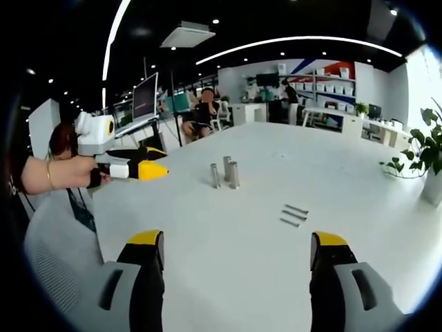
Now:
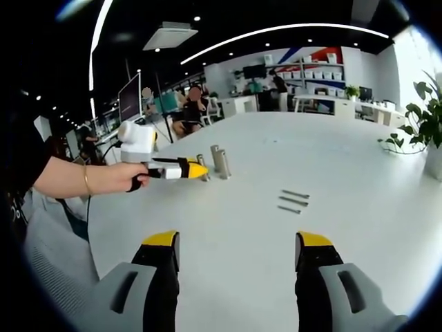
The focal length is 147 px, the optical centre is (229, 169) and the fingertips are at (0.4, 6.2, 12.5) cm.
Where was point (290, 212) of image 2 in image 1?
[290, 225]
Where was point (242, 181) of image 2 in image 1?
[249, 192]
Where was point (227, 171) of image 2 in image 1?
[236, 181]
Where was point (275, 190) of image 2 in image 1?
[279, 204]
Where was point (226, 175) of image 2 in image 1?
[235, 185]
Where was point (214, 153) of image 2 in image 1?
[226, 163]
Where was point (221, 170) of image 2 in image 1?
[230, 180]
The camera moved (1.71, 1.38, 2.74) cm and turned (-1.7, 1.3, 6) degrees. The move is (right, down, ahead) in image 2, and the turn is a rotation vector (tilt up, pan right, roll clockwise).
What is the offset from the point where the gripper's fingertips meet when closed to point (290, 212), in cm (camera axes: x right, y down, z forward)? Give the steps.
In image 1: (290, 225)
Lens distortion: too large to triangulate
Depth by eye ≈ 21.1 cm
Right of the camera ≈ 9.5 cm
Down from the camera ≈ 6.9 cm
Offset = (right, down, depth) - fingertips = (9.5, 6.9, 21.1) - (0.4, 6.2, 12.5) = (9.1, 0.7, 8.6) cm
Between the fingers? no
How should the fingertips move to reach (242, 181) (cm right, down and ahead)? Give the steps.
In image 1: (249, 192)
Lens distortion: small
Corrected for the turn = (249, 192) rotated by (1.7, -1.3, -6) degrees = (248, 185)
Shift in x = 248 - 242 = 6 px, too small to triangulate
Depth by eye ≈ 30.9 cm
Right of the camera ≈ 2.6 cm
Down from the camera ≈ 2.6 cm
Offset = (right, down, depth) - fingertips = (2.6, 2.6, 30.9) - (0.4, 6.2, 12.5) = (2.2, -3.6, 18.4) cm
Between the fingers? no
